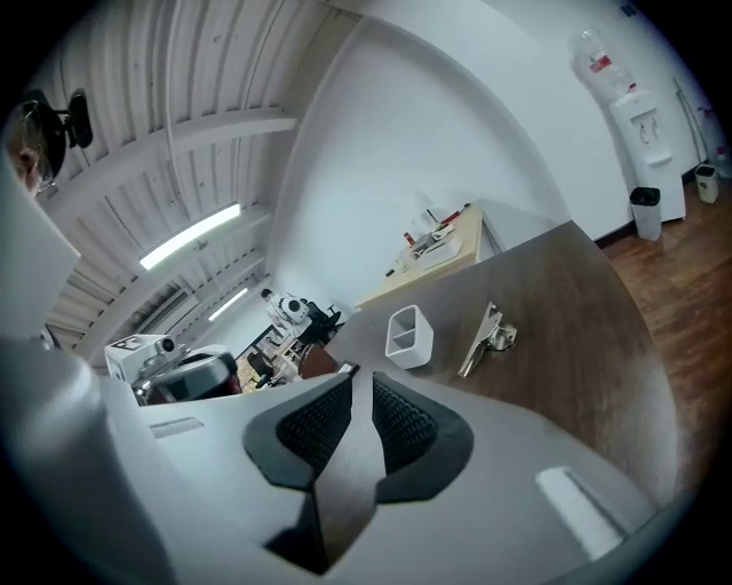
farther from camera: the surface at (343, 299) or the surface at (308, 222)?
surface at (343, 299)
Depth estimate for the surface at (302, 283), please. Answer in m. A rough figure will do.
4.0
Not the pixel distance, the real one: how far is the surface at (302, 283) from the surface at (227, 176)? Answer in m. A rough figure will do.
2.8
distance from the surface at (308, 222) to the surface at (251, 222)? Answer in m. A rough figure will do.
1.0
